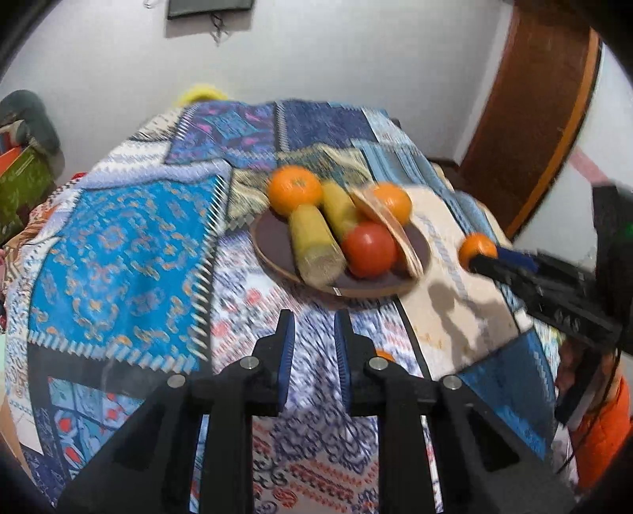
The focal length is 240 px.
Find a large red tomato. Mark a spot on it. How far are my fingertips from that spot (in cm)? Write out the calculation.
Where the fingertips would meet: at (316, 318), depth: about 13.1 cm
Large red tomato: at (368, 247), depth: about 19.7 cm
Forward = object depth - fingertip depth = 19.7 - 13.1 = 6.6 cm
Right of the fingertips: about 4.2 cm
Down from the fingertips: about -4.1 cm
Total distance = sqrt(forward^2 + right^2 + down^2) = sqrt(6.6^2 + 4.2^2 + (-4.1)^2) = 8.8 cm
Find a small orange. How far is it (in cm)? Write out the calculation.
Location: (293, 186)
Edges: (268, 197), (318, 179)
Apparent size = sqrt((318 - 268)^2 + (197 - 179)^2) = 53 px
True size: about 6.1 cm
Distance from the camera = focal length * true size / apparent size = 240 * 6.1 / 53 = 27.6 cm
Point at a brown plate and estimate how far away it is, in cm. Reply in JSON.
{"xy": [269, 231], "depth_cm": 24.6}
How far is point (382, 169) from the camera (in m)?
0.42
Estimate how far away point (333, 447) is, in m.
0.13
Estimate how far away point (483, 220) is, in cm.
34.4
